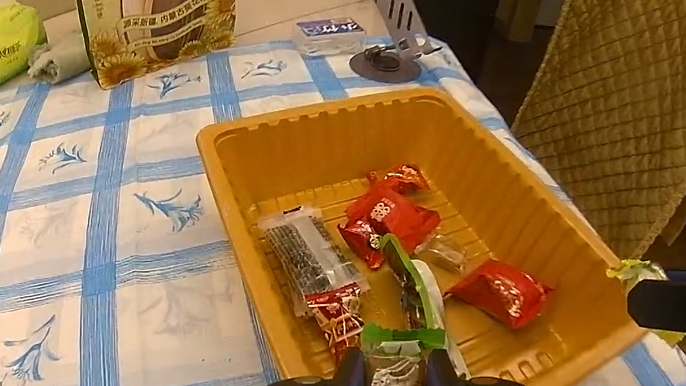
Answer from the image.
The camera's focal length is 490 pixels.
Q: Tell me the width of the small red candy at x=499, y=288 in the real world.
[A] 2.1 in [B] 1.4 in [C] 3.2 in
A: [B]
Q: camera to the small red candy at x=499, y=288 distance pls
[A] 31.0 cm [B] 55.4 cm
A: [A]
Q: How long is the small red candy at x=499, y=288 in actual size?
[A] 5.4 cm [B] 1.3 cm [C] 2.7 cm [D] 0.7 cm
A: [A]
